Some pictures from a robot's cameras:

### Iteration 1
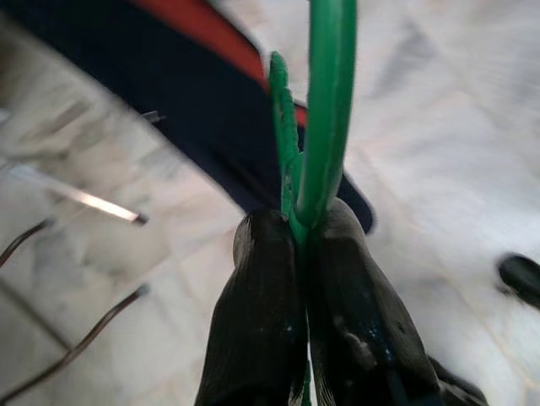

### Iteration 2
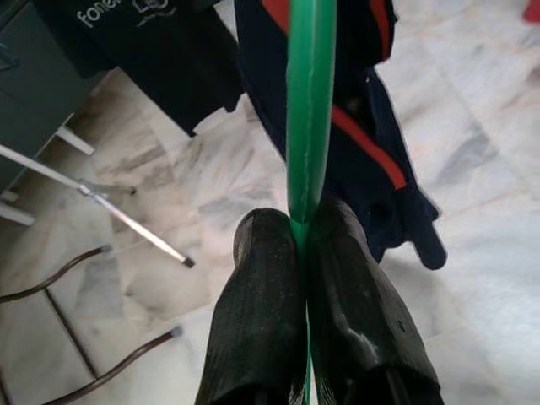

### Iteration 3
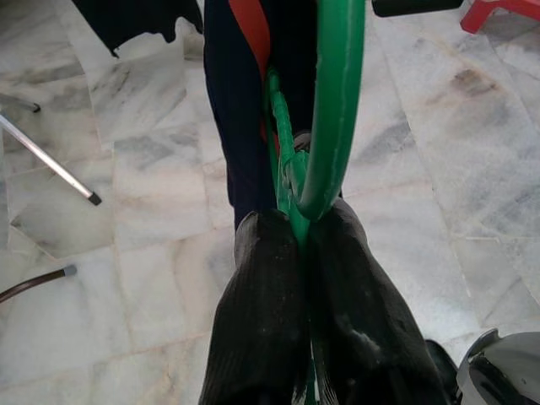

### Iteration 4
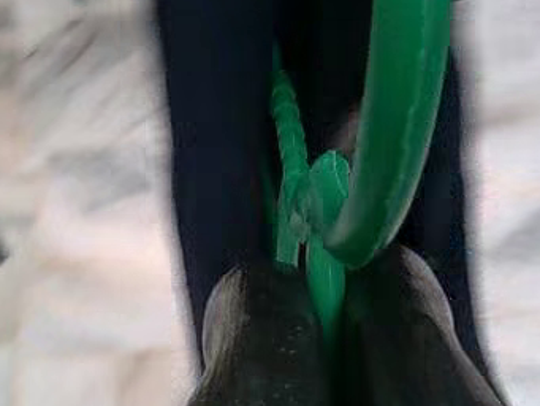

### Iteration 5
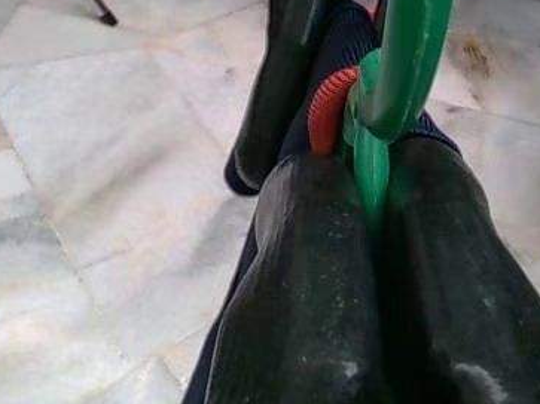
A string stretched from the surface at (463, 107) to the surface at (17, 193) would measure 910 mm.
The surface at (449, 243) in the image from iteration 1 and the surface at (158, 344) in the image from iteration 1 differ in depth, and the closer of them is the surface at (449, 243) in the image from iteration 1.
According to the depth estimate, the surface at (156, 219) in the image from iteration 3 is 943 mm from the camera.
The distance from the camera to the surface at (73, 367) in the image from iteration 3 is 844 mm.
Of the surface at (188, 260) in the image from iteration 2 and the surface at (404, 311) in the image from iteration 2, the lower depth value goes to the surface at (404, 311) in the image from iteration 2.
